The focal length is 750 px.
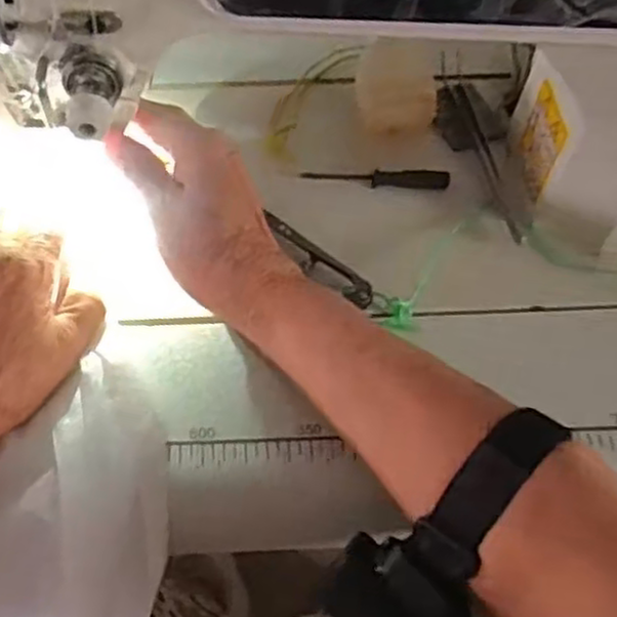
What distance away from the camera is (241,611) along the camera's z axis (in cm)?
77.1

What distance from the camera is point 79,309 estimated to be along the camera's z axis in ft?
1.159

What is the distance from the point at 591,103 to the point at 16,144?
316mm

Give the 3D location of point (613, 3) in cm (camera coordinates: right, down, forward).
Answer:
(10.9, -11.0, 28.9)

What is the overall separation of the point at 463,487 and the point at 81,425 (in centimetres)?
16.3

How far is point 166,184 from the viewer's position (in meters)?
0.350

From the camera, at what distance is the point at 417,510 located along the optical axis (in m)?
0.299

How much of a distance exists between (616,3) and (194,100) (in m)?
0.253

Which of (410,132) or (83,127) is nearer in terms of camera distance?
(83,127)

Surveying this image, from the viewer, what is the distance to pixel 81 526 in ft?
0.984

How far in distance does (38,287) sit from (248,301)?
9.7cm

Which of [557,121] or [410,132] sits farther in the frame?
[410,132]

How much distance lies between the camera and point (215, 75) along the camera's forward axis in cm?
47.2

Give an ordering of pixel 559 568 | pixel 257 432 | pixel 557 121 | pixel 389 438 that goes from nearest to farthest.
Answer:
1. pixel 559 568
2. pixel 389 438
3. pixel 257 432
4. pixel 557 121

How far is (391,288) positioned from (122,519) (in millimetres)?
174

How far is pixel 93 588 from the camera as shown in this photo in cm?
29.5

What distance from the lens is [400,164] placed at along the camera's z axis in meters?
0.438

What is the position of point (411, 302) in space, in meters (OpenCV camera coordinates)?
(0.050, -0.002, 0.381)

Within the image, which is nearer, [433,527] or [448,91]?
[433,527]

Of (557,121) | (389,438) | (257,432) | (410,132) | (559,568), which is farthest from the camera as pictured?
(410,132)

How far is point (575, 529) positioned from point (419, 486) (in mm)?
59

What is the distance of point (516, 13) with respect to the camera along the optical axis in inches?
11.39

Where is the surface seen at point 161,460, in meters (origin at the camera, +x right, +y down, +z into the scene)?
(-0.067, 0.069, 0.334)
